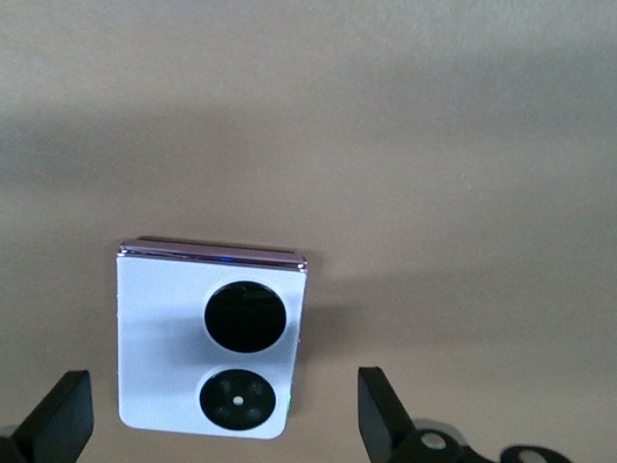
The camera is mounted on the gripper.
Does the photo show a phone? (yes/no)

yes

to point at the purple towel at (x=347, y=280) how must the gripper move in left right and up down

not in frame

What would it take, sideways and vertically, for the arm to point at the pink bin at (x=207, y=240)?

no pink bin in view

